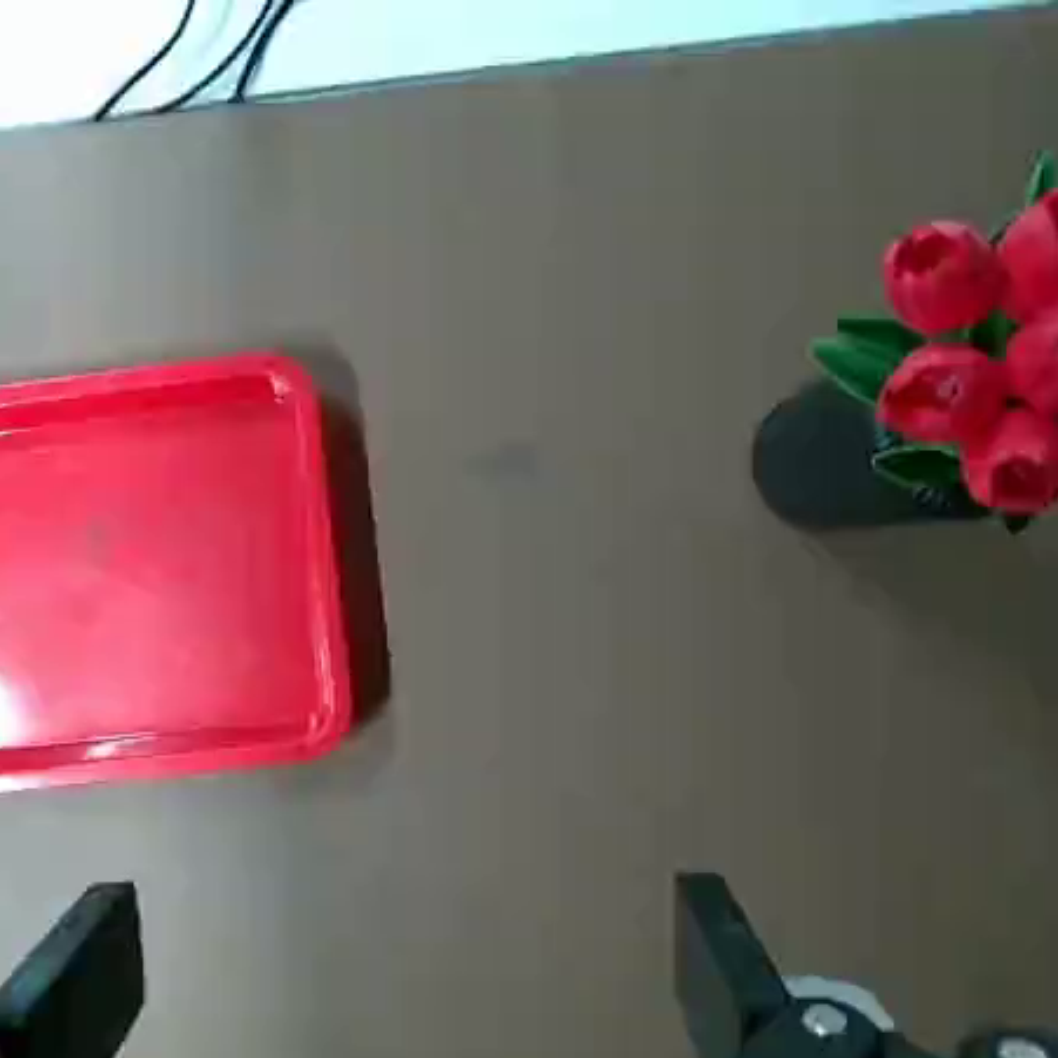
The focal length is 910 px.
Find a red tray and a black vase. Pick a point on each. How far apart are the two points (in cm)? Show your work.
Red tray: pixel (83, 561), depth ≈ 61.8 cm
Black vase: pixel (815, 444), depth ≈ 48.9 cm
Offset in the image plane ≈ 45.4 cm
Depth offset = 61.8 - 48.9 = 12.9 cm
Straight-line distance = √(offset in the image plane² + depth offset²) = √(45.4² + 12.9²) = 47.2 cm
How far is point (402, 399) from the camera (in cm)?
60.9
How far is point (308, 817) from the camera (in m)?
0.616
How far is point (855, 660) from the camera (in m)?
0.601
